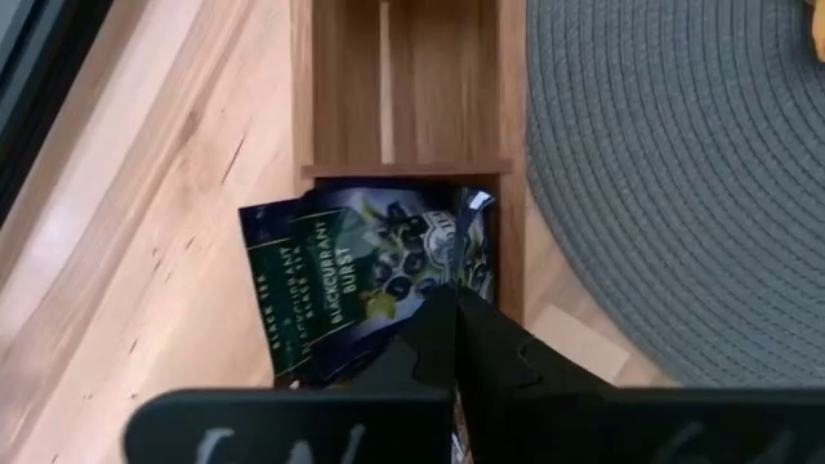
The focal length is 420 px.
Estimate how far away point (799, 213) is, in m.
0.17
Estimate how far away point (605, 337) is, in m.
0.18
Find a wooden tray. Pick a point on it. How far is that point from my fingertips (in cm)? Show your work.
Where the fingertips would meet: pixel (454, 308), depth ≈ 11.0 cm
Wooden tray: pixel (407, 65), depth ≈ 17.8 cm
Forward = object depth − fingertip depth = 17.8 − 11.0 = 6.8 cm
Right of the fingertips ≈ -1.3 cm
Down from the fingertips ≈ -9.2 cm
Total distance = √(forward² + right² + down²) = √(6.8² + (-1.3)² + (-9.2)²) = 11.5 cm
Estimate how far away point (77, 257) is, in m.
0.21
